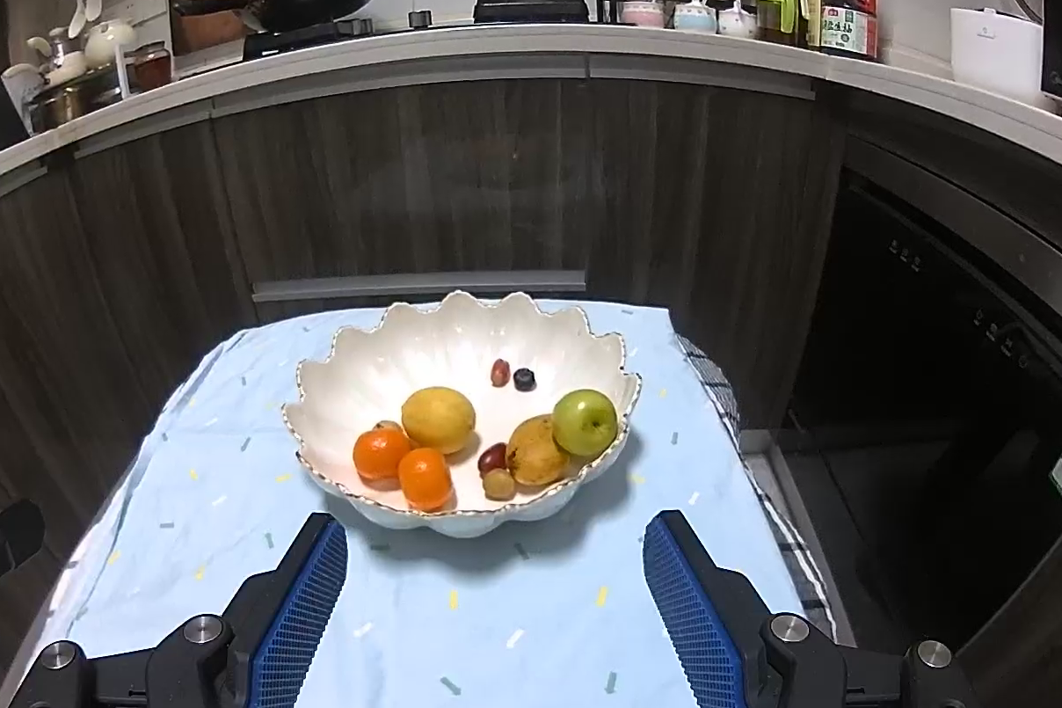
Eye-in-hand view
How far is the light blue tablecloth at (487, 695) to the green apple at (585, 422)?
191 mm.

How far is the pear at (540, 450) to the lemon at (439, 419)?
81 mm.

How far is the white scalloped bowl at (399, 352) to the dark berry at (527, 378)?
125 mm.

